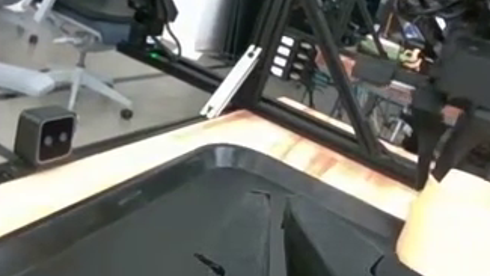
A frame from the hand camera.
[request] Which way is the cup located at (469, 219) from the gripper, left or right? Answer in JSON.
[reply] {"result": "right"}
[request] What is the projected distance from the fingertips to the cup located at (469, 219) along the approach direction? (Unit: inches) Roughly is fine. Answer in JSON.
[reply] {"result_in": 10}
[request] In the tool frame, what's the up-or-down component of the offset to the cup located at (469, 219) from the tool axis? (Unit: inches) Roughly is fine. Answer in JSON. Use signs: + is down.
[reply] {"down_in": 6}
